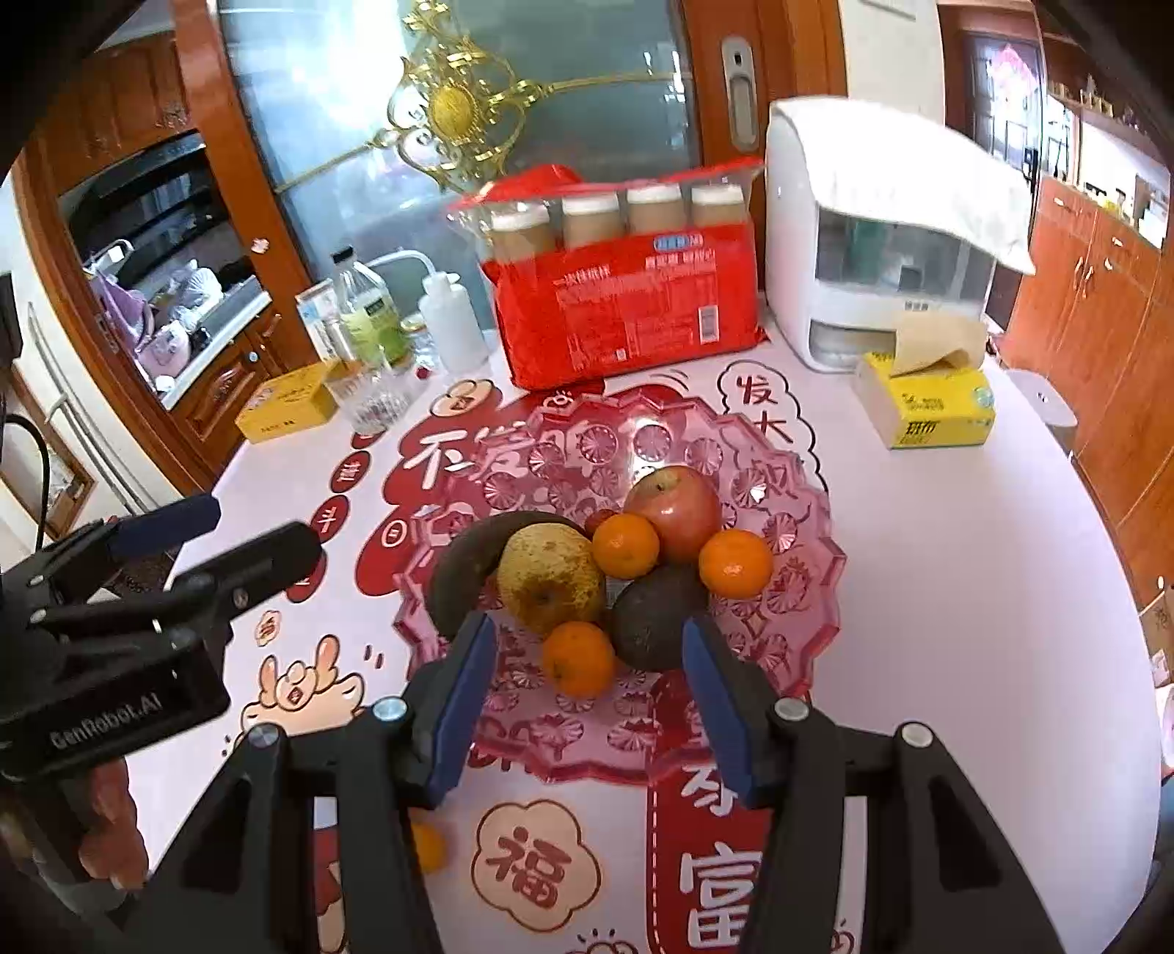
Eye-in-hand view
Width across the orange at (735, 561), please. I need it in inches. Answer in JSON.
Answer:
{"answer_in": 1.8}
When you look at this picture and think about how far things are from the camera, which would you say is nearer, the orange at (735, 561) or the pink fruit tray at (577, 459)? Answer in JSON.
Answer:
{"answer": "orange"}
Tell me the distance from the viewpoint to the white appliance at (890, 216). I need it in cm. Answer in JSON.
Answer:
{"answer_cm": 25.2}
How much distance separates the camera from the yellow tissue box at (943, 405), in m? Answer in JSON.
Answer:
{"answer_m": 0.311}
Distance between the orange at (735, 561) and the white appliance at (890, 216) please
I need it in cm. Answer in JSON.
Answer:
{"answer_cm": 32.0}
